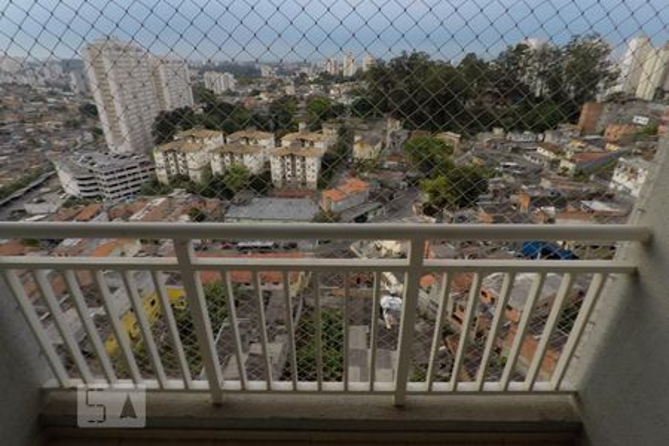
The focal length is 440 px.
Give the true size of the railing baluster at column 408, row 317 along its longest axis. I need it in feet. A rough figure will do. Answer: 3
